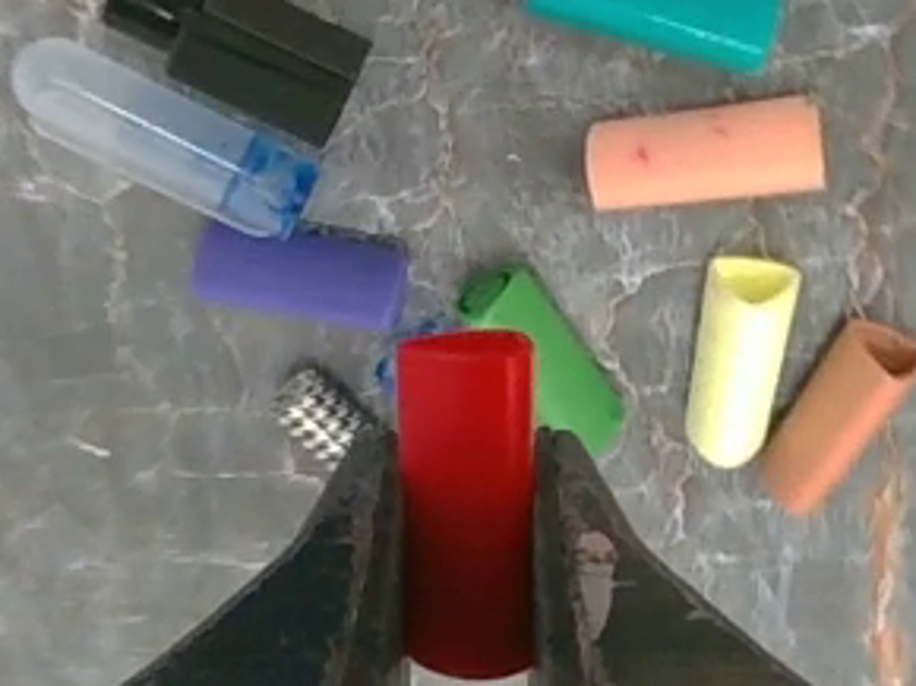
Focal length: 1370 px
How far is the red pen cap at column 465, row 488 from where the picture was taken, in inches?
4.7 in
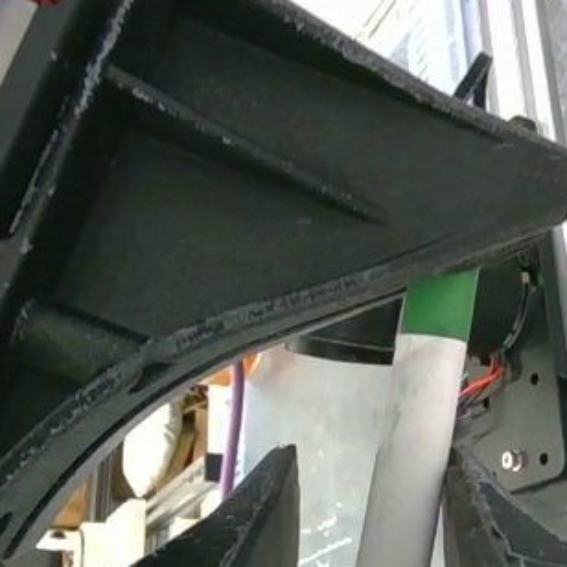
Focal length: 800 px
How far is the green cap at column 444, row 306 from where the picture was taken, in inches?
5.5 in
